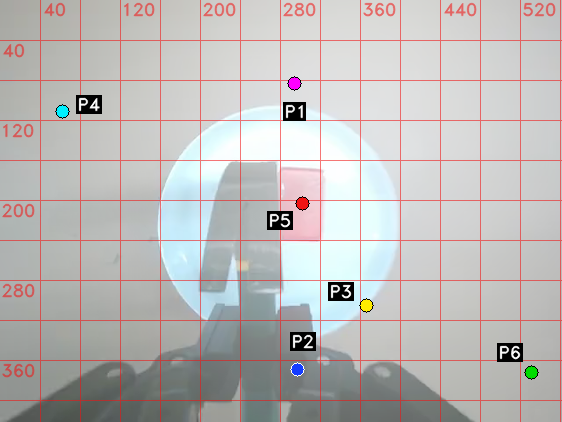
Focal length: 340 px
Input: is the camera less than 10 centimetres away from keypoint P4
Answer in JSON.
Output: {"result": false}
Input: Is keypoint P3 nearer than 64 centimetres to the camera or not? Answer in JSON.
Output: {"result": true}
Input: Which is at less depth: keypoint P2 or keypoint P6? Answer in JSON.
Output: {"result": "keypoint P2"}
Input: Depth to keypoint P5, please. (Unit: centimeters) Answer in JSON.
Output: {"result_cm": 24}
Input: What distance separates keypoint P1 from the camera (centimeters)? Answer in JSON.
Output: {"result_cm": 28}
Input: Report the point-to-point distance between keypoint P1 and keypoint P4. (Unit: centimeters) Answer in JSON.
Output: {"result_cm": 19}
